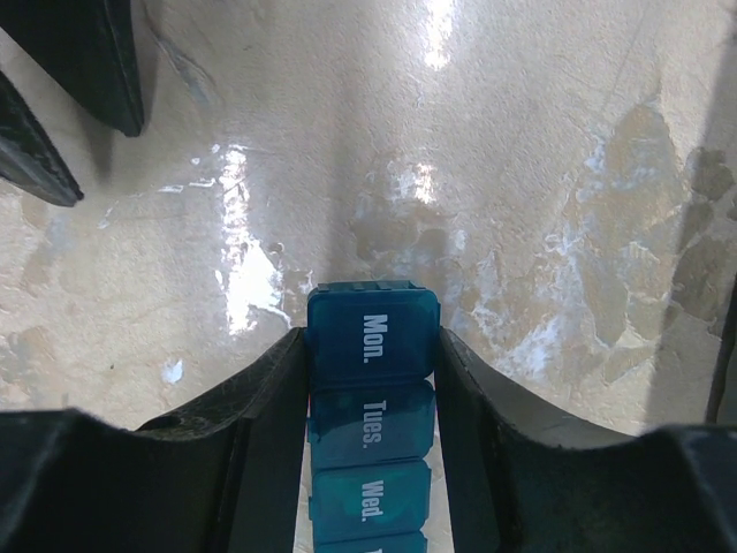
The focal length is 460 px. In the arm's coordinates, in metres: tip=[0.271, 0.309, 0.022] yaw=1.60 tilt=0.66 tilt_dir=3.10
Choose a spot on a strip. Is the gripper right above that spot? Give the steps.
Strip: at (371, 406)
Where the gripper would land: (373, 337)
Error right in the image ≈ -0.001 m
Error up in the image ≈ -0.017 m
Image right, in the arm's axes = (cos(yaw), sin(yaw)) = (cos(1.60), sin(1.60)) = (-0.029, 1.000)
Image up, in the arm's axes = (-sin(yaw), cos(yaw)) = (-1.000, -0.029)
Move = error right * image right + error up * image up = -0.001 * (-0.029, 1.000) + (-0.017) * (-1.000, -0.029) = (0.017, -0.001) m
Goal = tip + move = (0.271, 0.309) + (0.017, -0.001) = (0.288, 0.308) m
Length of the move = sqrt(0.017^2 + (-0.001)^2) = 0.017 m
Lined up (within 0.02 m)? 0.017 < 0.02, so yes
